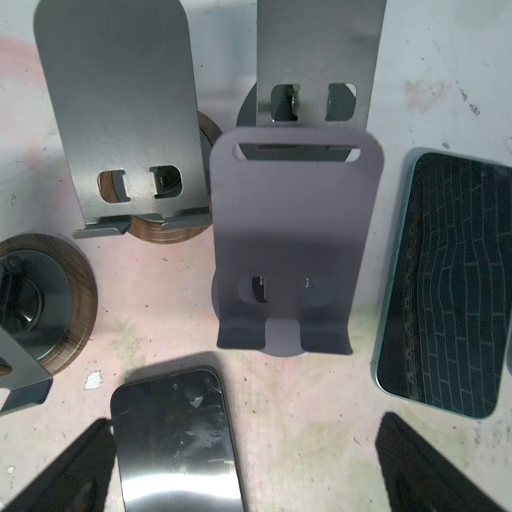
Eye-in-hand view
> Could you tell me the side and height adjustment to line the gripper up with the scratched phone near (178,467), in cm? Answer in a sentence.
The alignment correction needed for the scratched phone near (178,467) in the end effector's frame is 3.7 cm left and 9.8 cm down.
> How far forward is the scratched phone near (178,467), measured from the fingertips along where the gripper points, in cm? Answer in a sentence.
Measured along the approach axis, the fingertips are short of the scratched phone near (178,467) by 4.7 cm.
